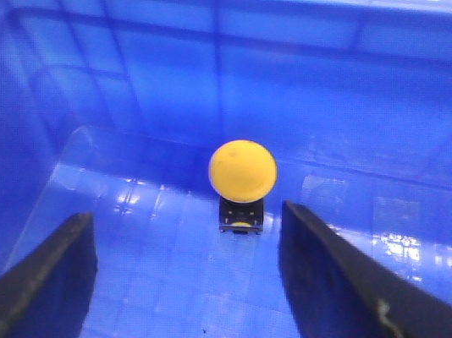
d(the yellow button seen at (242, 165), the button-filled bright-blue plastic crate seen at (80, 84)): 13.8 centimetres
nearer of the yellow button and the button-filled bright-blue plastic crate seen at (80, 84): the yellow button
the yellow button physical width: 3.8 centimetres
